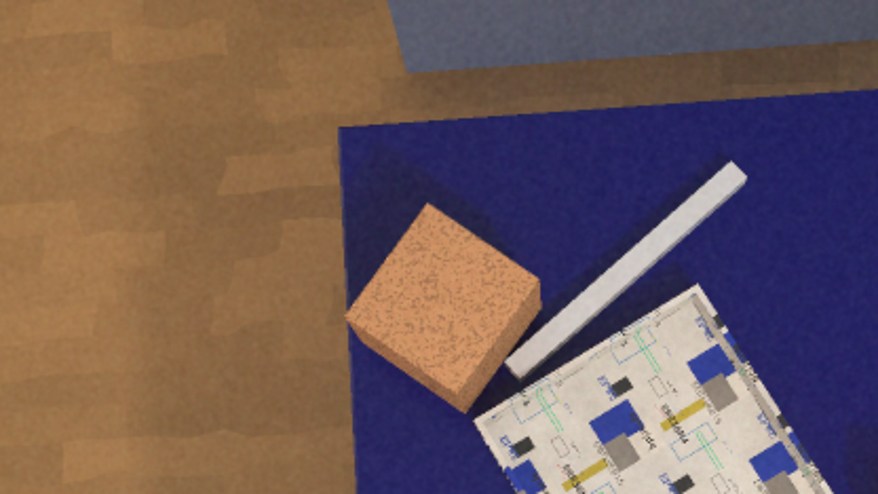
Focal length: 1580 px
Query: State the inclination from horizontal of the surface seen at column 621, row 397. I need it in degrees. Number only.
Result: 0
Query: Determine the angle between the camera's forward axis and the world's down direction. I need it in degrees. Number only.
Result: 14
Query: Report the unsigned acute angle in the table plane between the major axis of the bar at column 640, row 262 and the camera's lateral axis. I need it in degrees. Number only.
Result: 41
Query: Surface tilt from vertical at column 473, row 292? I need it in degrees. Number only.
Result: 90
